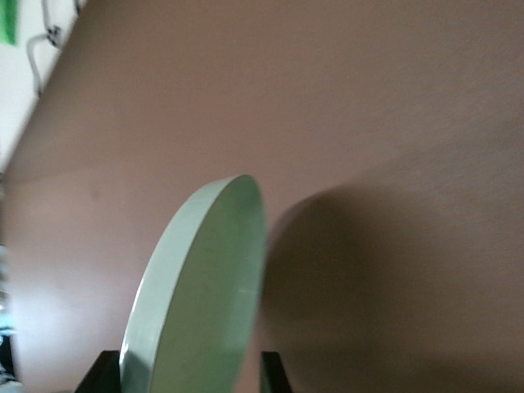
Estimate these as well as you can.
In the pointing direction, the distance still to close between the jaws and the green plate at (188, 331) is 0.9 inches.
